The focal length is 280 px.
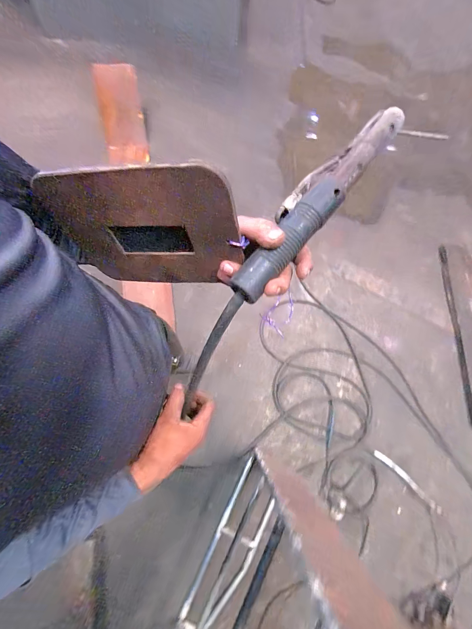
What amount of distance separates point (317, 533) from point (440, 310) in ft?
4.50

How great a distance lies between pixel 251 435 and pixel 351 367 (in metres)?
0.62

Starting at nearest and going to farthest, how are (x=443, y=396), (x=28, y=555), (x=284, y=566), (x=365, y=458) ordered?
(x=28, y=555) → (x=284, y=566) → (x=365, y=458) → (x=443, y=396)

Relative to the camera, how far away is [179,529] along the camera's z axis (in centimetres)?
127.9

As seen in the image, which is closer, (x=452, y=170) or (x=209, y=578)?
(x=209, y=578)

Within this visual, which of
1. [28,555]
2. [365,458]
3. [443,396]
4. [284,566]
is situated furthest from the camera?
[443,396]

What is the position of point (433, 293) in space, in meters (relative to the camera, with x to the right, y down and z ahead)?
(1.180, -0.127, 1.669)

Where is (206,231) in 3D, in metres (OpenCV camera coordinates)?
(-0.032, -0.090, 0.301)

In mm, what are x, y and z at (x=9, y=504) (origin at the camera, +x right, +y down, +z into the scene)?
(-264, 222, 325)

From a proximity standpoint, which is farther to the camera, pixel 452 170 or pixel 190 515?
pixel 452 170

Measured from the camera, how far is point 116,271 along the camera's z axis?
384mm

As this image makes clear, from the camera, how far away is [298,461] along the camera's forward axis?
4.452 ft

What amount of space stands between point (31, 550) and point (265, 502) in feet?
4.16

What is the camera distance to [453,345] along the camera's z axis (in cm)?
158.4

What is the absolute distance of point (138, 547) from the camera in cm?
124.8

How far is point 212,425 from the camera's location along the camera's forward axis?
56.15 inches

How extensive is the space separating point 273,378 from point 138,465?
1121mm

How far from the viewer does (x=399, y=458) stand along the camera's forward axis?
1473 mm

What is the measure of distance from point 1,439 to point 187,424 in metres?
0.23

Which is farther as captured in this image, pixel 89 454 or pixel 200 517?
pixel 200 517

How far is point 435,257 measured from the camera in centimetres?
167.1

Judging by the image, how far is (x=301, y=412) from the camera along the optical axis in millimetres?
1401

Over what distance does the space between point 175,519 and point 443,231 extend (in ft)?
7.06
